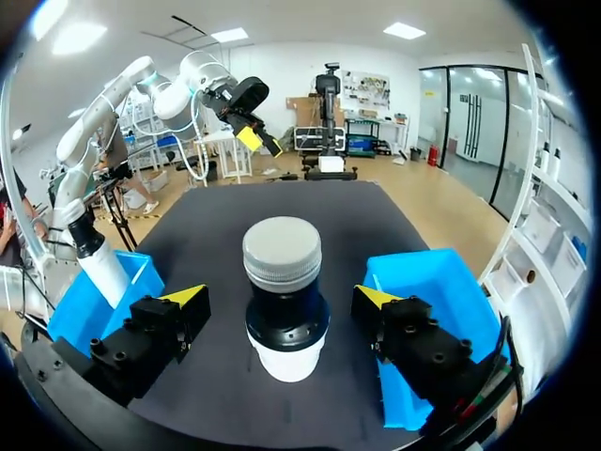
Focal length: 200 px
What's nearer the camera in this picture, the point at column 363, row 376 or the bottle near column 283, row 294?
bottle near column 283, row 294
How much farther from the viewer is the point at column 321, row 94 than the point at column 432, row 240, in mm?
548
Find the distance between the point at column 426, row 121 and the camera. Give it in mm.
3320
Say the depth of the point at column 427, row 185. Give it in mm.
2460
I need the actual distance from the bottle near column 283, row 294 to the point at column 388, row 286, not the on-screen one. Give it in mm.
248
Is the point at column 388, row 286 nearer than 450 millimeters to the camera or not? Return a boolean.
true
